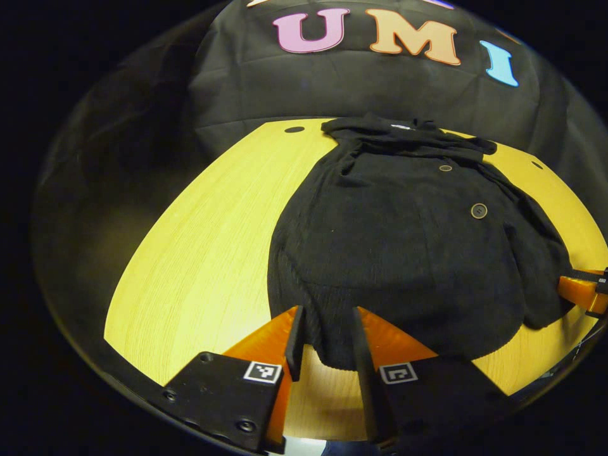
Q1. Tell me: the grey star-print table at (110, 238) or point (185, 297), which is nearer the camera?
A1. No grey star-print table in this image

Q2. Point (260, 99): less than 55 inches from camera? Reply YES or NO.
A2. YES

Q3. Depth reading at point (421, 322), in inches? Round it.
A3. 5 inches

